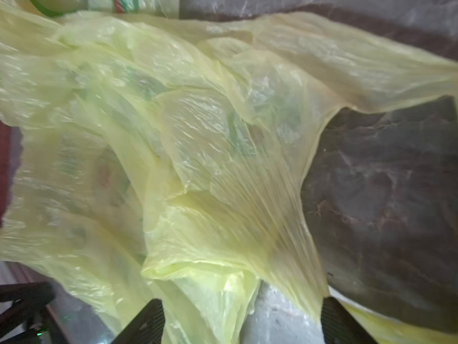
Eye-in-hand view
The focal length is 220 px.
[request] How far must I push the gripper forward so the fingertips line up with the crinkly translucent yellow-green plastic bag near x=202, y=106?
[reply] 8.1 centimeters
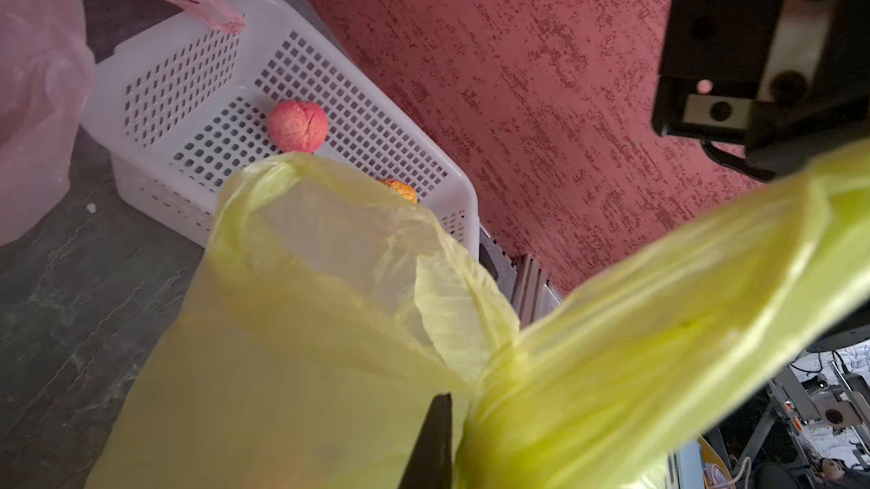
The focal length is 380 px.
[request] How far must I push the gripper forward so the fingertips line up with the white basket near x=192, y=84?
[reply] 29.1 centimeters
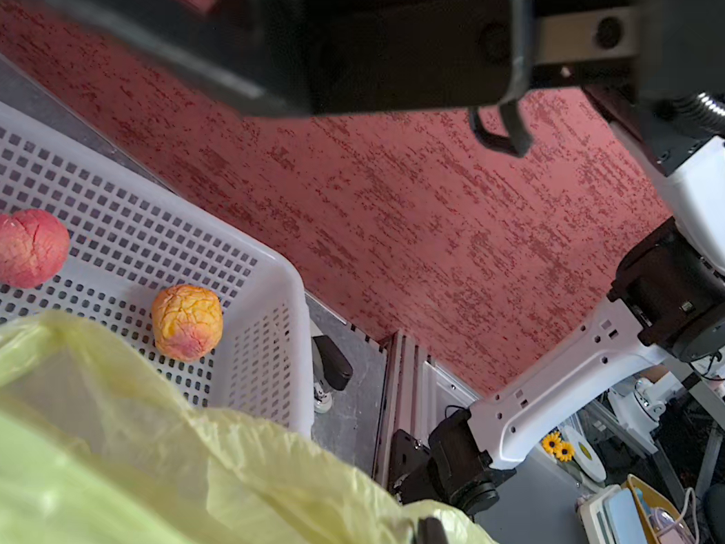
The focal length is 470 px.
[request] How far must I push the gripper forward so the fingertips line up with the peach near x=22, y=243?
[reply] 27.9 centimeters
